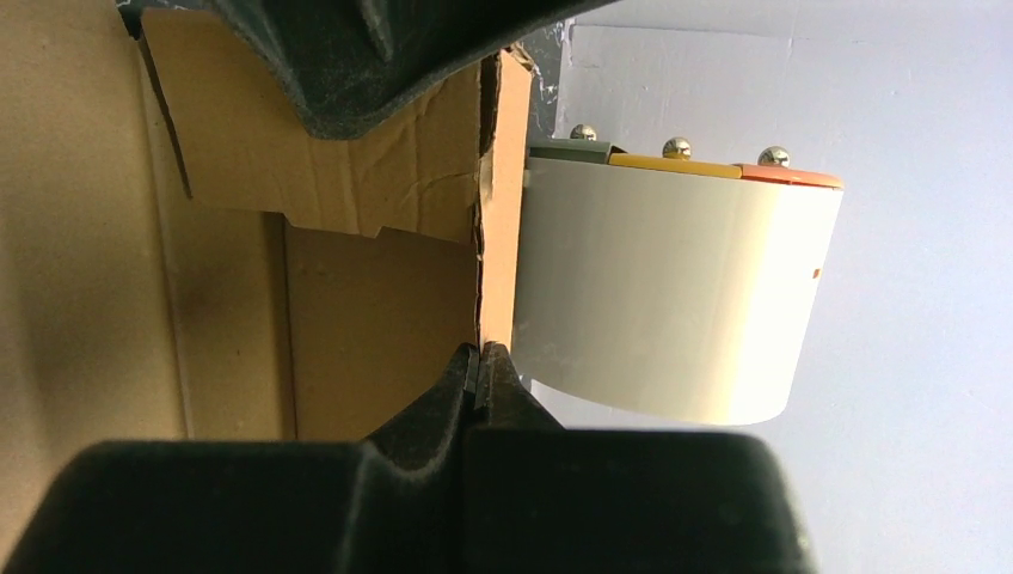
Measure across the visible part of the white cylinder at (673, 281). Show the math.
True span ≈ 15.9 cm
Edges: (659, 415), (685, 175)
Span in the image = √((685 - 659)² + (415 - 175)²) = 241 px
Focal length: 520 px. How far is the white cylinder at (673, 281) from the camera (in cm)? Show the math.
Depth = focal length · true span / span in the image = 520 · 15.9 / 241 = 34.3 cm
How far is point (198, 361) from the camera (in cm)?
16.3
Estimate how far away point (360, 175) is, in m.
0.131
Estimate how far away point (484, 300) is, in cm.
14.0
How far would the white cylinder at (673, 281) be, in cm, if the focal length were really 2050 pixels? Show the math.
Depth = focal length · true span / span in the image = 2050 · 15.9 / 241 = 135.2 cm
